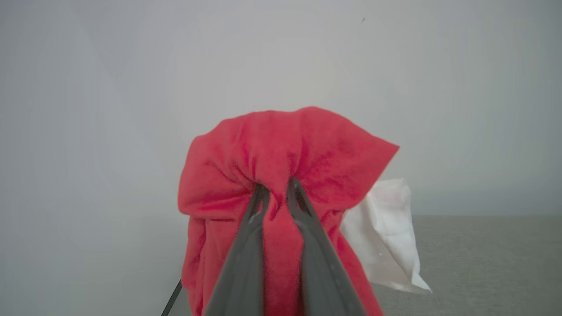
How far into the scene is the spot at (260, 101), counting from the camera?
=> 55.6 centimetres from the camera.
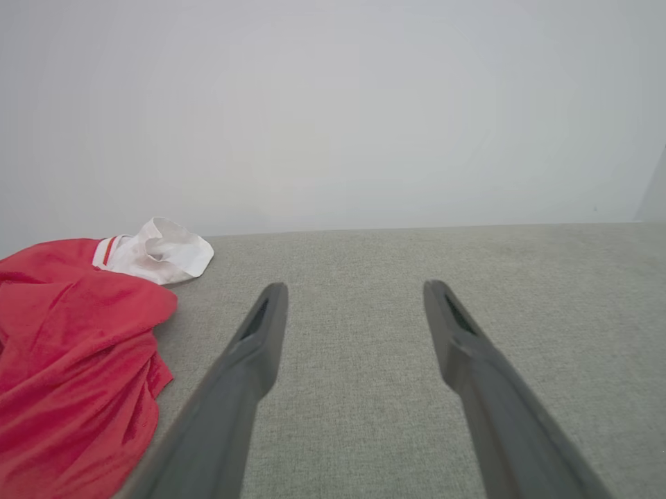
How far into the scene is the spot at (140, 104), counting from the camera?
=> 56.6 centimetres from the camera.
